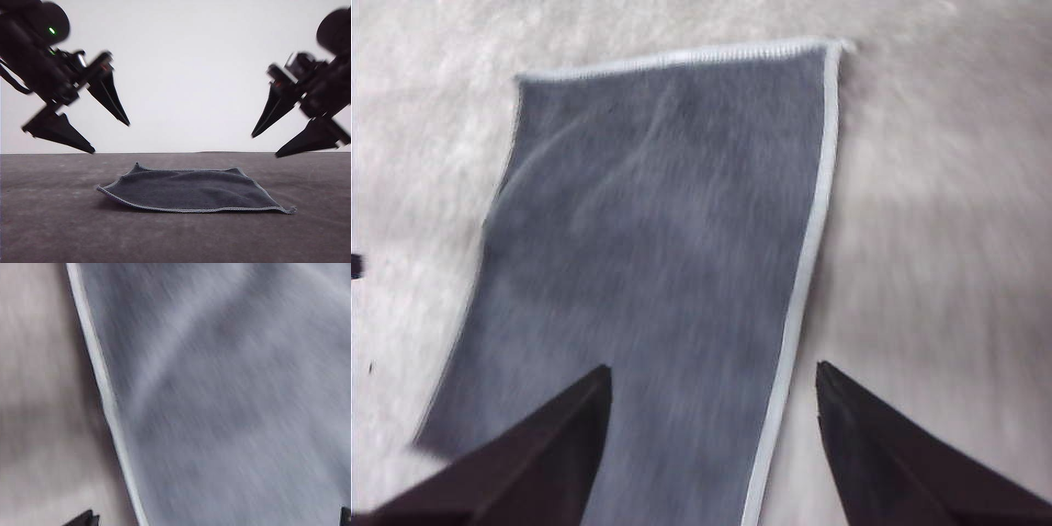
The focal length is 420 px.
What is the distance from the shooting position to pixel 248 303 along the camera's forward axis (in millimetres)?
252

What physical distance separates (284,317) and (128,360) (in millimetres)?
113

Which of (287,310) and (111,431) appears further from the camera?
(287,310)

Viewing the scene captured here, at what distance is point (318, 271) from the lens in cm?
28.9

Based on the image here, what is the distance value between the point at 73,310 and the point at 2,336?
34 mm

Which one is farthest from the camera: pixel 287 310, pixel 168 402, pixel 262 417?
pixel 287 310

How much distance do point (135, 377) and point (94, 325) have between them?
0.03m

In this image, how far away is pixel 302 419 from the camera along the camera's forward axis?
25.8 centimetres

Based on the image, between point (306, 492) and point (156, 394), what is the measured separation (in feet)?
0.38

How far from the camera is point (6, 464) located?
0.578 feet

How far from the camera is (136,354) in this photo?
211mm

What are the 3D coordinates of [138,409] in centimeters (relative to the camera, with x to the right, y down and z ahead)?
(-1.8, 0.7, 20.6)

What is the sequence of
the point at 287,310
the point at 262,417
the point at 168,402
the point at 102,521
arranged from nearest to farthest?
the point at 102,521, the point at 168,402, the point at 262,417, the point at 287,310

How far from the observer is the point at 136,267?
0.22m

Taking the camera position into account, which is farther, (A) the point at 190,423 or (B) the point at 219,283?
(B) the point at 219,283

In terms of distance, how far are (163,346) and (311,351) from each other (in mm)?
110

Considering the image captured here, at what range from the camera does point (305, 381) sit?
266 mm

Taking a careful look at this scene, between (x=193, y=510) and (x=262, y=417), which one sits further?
(x=262, y=417)

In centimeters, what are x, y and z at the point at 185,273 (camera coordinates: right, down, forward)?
(0.6, -6.6, 23.3)

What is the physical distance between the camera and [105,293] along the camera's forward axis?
0.21 metres

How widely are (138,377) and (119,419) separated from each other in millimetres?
23

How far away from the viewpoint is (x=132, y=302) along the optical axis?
0.21 metres

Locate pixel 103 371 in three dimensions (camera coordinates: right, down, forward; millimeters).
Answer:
(-33, -11, 202)
